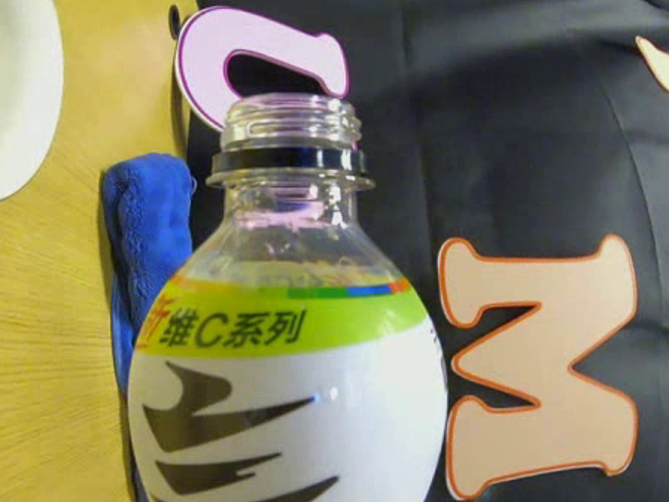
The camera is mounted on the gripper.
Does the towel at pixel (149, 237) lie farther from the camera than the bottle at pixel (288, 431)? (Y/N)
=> Y.
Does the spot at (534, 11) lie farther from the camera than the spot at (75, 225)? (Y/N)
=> Y.
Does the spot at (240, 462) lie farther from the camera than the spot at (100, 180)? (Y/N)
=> N.
